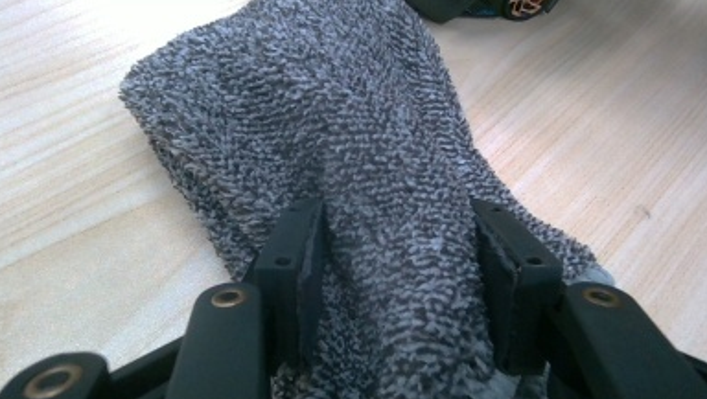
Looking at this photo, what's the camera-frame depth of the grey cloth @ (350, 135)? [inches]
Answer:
approximately 3.7 in
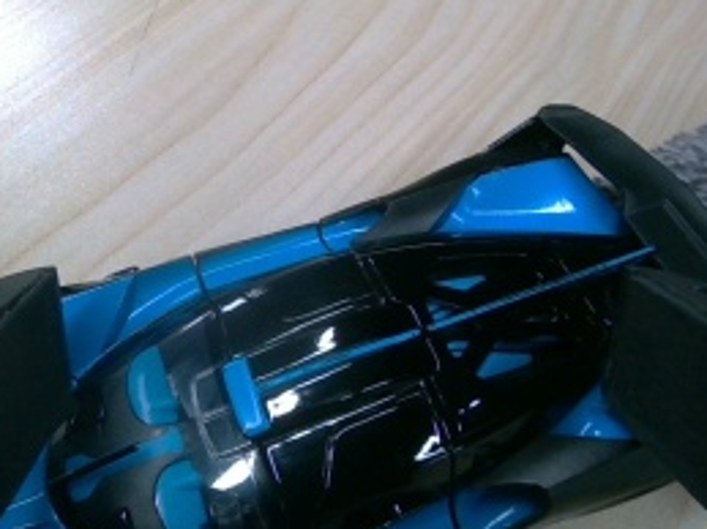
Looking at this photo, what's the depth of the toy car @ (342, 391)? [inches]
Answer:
approximately 3.4 in
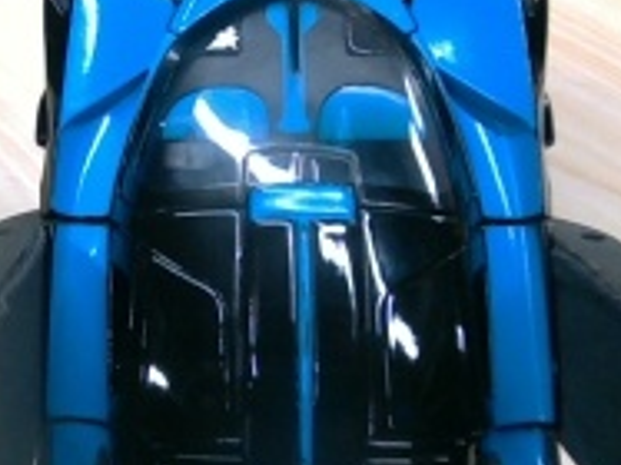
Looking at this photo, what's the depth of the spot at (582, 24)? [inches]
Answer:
approximately 8.9 in
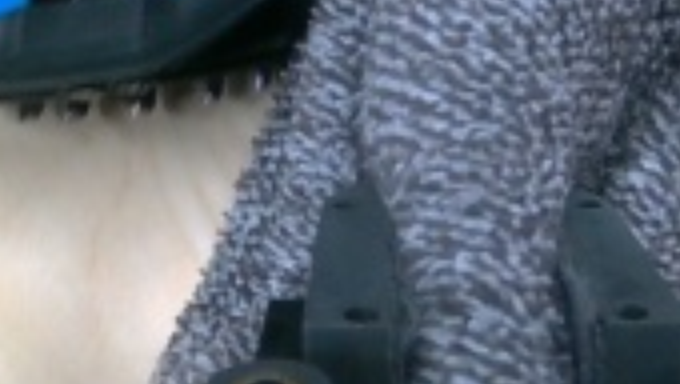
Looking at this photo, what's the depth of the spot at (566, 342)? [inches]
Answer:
approximately 2.9 in
